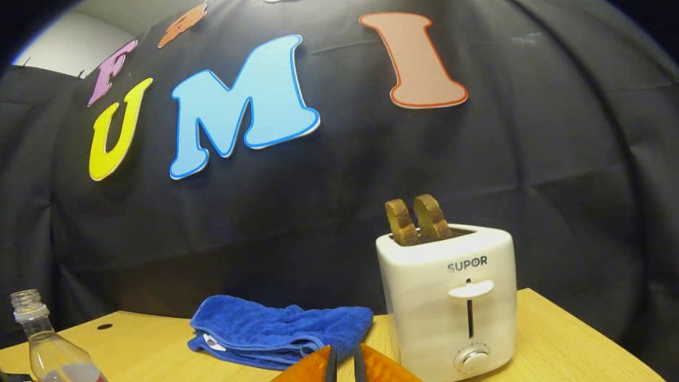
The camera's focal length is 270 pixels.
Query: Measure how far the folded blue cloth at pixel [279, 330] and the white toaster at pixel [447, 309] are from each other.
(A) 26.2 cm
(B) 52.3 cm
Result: (A)
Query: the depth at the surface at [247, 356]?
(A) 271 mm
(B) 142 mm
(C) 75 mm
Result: (A)
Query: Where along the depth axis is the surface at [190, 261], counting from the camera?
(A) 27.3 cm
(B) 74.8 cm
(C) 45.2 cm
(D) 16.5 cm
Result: (C)
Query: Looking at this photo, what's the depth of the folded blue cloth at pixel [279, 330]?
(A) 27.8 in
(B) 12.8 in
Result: (B)
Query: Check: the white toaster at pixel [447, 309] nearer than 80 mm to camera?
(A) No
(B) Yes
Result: (A)
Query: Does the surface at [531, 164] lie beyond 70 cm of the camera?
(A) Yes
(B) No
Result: (B)
